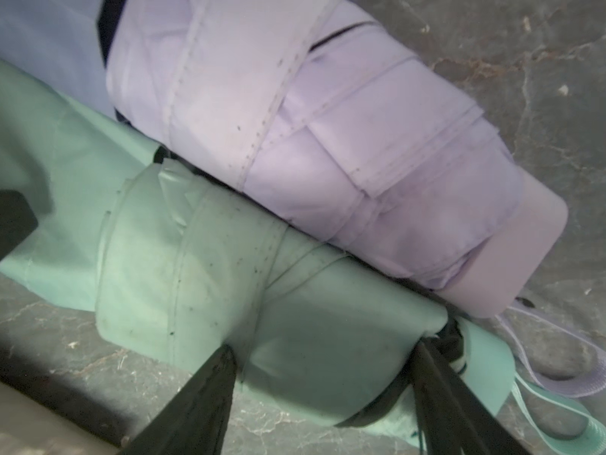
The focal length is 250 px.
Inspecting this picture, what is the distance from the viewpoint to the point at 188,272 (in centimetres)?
8.9

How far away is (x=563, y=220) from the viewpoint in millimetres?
81

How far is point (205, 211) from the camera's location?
0.088 meters

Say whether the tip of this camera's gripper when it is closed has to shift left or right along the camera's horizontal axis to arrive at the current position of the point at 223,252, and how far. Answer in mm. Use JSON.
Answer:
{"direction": "left", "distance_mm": 34}

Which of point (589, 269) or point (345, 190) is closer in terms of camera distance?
point (345, 190)

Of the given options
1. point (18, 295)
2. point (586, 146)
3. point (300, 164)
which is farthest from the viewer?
point (18, 295)

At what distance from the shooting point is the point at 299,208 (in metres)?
0.086

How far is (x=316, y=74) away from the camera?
0.238 ft

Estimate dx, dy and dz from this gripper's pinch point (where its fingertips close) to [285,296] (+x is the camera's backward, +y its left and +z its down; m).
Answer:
(0.008, 0.013, -0.027)

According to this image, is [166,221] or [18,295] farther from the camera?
[18,295]

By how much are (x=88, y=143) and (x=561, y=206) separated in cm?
17.3

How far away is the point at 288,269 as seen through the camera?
8.7 cm

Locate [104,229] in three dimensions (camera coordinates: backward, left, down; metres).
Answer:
(-0.091, 0.067, 0.000)

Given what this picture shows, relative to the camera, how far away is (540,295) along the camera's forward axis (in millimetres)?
113

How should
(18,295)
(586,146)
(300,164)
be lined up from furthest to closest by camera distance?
1. (18,295)
2. (586,146)
3. (300,164)

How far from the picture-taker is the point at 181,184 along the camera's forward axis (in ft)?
0.296

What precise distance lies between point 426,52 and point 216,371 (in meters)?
0.136

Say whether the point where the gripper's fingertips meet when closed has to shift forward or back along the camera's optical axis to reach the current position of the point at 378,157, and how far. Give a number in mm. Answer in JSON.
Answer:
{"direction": "back", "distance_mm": 19}

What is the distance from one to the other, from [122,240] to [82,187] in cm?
3.4

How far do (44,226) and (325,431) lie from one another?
15.2 cm

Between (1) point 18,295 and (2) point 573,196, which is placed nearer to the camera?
(2) point 573,196

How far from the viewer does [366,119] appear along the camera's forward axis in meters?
0.075

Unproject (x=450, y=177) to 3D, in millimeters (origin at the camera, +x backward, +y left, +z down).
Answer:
(-78, -47, -15)

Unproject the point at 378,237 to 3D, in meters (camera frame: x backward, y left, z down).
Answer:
(-0.089, -0.027, 0.003)

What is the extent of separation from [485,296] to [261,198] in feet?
0.296

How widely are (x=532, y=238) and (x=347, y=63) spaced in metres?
0.085

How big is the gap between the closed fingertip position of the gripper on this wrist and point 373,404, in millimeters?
22
